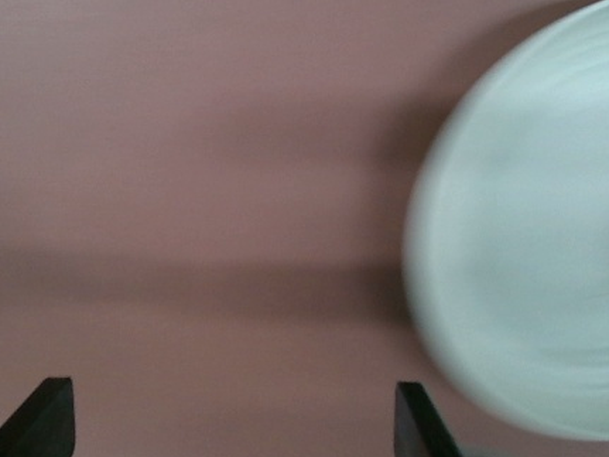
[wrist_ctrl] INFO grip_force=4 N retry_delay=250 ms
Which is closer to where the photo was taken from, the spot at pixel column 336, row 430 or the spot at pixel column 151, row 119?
The spot at pixel column 151, row 119.

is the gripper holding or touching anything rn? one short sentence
No, the space between the fingertips looks empty and nothing appears to be held.

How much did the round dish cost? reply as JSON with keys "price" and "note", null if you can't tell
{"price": null, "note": "can't tell the price from the photo"}

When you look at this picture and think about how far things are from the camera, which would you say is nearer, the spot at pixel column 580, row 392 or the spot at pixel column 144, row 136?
The spot at pixel column 144, row 136.

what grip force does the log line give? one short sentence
The log gives a grip force of 4 N.

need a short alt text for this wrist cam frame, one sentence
A blurry view of a pale, round plate-like dish on a pinkish-brown surface, with two dark gripper fingertips at the bottom edge.

